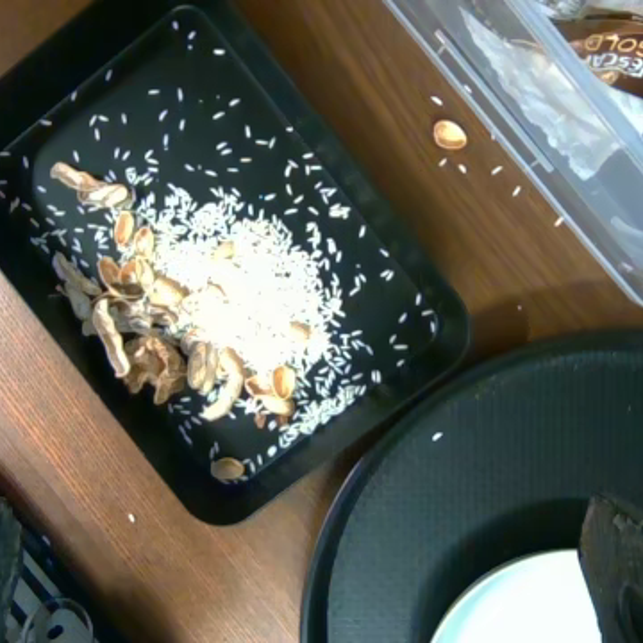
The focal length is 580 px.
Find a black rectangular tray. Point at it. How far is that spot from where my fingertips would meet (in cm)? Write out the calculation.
Where the fingertips would meet: at (299, 528), depth ≈ 9.5 cm
Black rectangular tray: at (134, 50), depth ≈ 34.5 cm
Ahead = object depth - fingertip depth = 34.5 - 9.5 = 25.0 cm
Right of the fingertips ≈ -10.1 cm
Down from the fingertips ≈ -19.7 cm
Distance = sqrt(ahead^2 + right^2 + down^2) = sqrt(25.0^2 + (-10.1)^2 + (-19.7)^2) = 33.4 cm
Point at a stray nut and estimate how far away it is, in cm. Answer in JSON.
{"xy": [449, 133], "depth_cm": 34.3}
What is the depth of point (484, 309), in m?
0.349
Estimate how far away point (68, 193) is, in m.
0.351
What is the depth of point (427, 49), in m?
0.340
